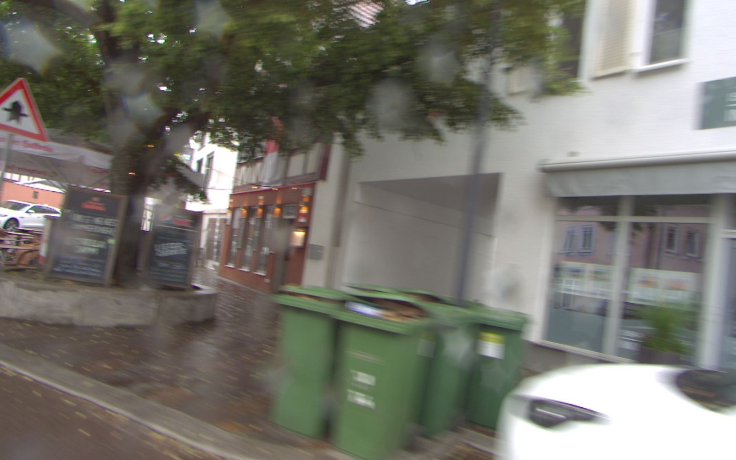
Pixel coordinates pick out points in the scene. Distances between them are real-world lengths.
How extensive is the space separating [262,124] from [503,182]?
4.09m

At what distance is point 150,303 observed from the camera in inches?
253

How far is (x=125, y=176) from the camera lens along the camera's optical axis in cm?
747

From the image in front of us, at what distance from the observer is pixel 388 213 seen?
450 inches

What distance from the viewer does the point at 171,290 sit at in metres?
7.71

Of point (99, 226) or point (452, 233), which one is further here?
point (452, 233)

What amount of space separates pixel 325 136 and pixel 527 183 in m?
3.42

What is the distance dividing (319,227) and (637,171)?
23.2 ft

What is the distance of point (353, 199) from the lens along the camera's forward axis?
10.8 meters

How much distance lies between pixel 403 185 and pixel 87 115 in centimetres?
615

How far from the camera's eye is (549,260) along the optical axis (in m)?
7.10

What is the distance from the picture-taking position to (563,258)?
24.3 ft

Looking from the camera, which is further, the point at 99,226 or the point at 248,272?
the point at 248,272

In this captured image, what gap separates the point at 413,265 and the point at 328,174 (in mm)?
3187

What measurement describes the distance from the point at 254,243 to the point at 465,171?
7.64 metres

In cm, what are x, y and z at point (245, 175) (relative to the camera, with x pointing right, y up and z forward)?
(-408, 173, 1543)

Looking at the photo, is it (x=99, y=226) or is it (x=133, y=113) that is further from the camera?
(x=133, y=113)

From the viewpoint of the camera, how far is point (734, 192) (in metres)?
5.23

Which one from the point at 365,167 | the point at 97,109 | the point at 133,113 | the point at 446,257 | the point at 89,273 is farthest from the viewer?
the point at 446,257

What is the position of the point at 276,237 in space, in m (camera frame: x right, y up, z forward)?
(-2.53, -0.21, 12.57)

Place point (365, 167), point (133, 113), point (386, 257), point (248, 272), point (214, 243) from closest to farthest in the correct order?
point (133, 113) → point (365, 167) → point (386, 257) → point (248, 272) → point (214, 243)

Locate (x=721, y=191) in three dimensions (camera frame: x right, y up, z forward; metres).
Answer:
(4.24, 0.45, 5.33)

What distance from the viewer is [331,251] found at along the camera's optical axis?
11.4 m
